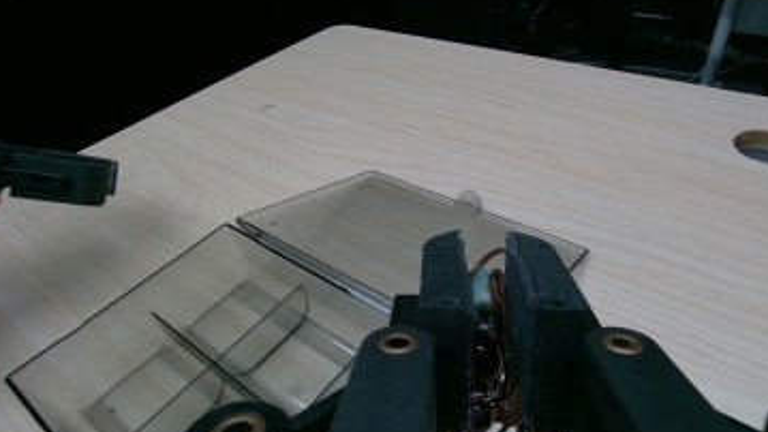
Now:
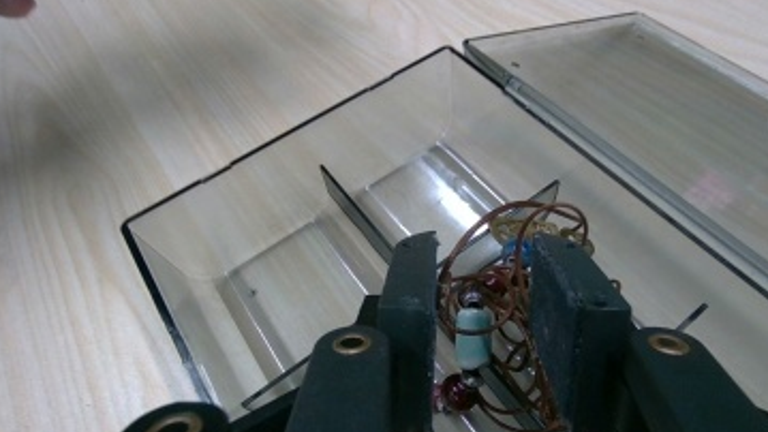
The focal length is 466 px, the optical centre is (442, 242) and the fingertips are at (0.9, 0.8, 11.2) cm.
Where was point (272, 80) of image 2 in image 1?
[124, 267]
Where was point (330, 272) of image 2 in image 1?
[171, 384]
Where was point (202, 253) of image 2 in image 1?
[68, 393]
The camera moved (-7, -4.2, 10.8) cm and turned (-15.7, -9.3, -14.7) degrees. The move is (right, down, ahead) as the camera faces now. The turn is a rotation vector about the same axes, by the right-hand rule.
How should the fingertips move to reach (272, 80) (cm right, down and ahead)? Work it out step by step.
Same point in image 1: (124, 267)
Lens distortion: small, but the parallax is too slight for a reliable depth
Estimated depth: about 23.3 cm
Right of the camera = (x - centre x) * depth / focal length = (272 - 442) * 23.3 / 466 = -8.5 cm
Down from the camera = (y - centre y) * depth / focal length = (80 - 242) * 23.3 / 466 = -8.1 cm
Offset = (right, down, depth) - fingertips = (-8.5, -8.1, 23.3) - (0.9, 0.8, 11.2) = (-9.4, -8.9, 12.1) cm
Between the fingers? no
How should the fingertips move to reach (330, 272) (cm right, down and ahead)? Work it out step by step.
Same point in image 1: (171, 384)
Lens distortion: small
With the camera's turn undone = (171, 384) rotated by (15.7, 9.3, 14.7) degrees = (261, 191)
Parallax in y = 191 - 272 = -81 px
Pixels from centre = 191 - 242 = -51 px
Depth = (focal length * move down - pixels from centre * move ahead) / parallax = (466 * (-4.2) - (-51) * 10.8) / (-81) = (-1957.2 - (-550.8)) / (-81) = -1406.4 / (-81) = 17.4 cm
Right of the camera = (x - centre x) * depth / focal length = (330 - 442) * 17.4 / 466 = -4.2 cm
Down from the camera = (y - centre y) * depth / focal length = (272 - 242) * 17.4 / 466 = 1.1 cm
Offset = (right, down, depth) - fingertips = (-4.2, 1.1, 17.4) - (0.9, 0.8, 11.2) = (-5.1, 0.3, 6.2) cm
Between the fingers? no
